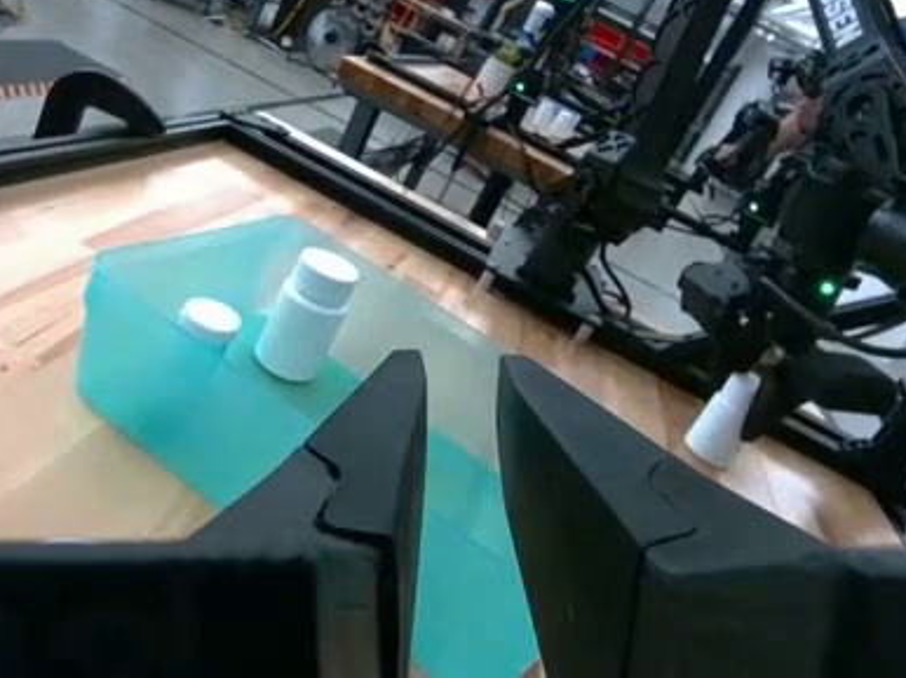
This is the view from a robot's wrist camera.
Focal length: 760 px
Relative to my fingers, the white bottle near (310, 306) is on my left.
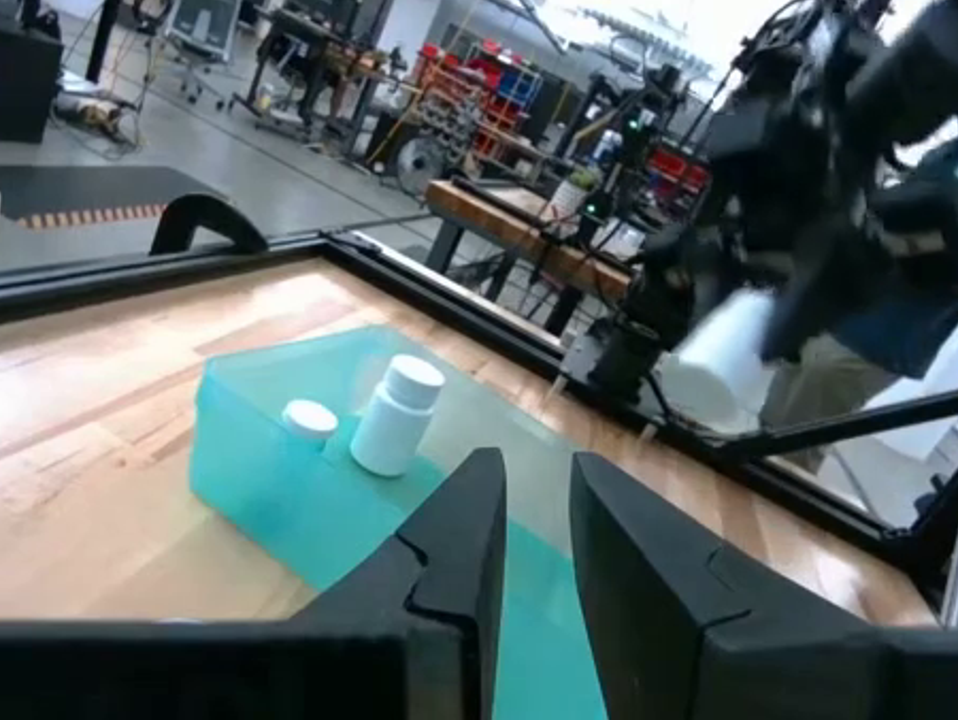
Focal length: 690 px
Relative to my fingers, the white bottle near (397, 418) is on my left.
